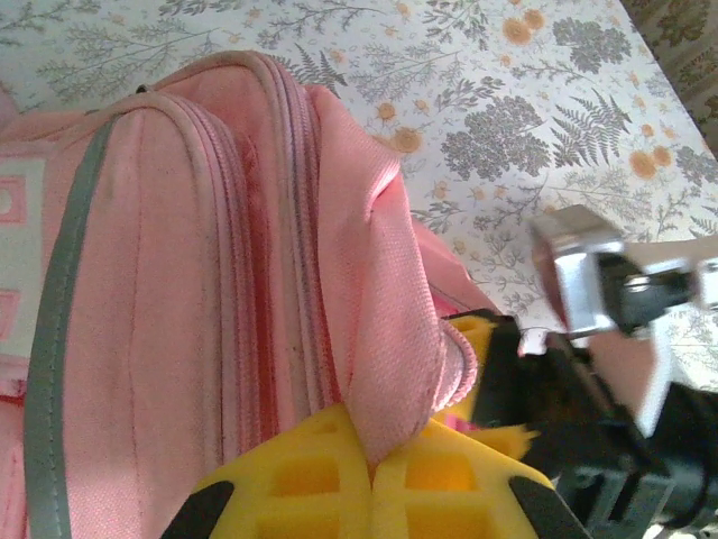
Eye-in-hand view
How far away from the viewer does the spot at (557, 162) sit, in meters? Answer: 0.524 m
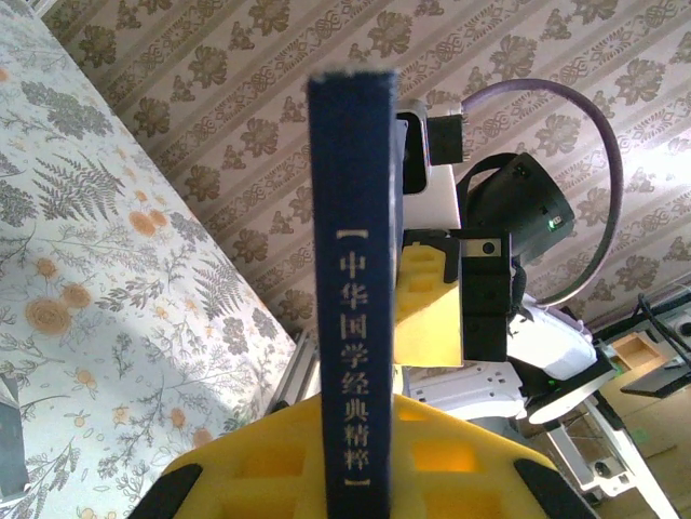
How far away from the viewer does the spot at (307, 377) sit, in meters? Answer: 0.726 m
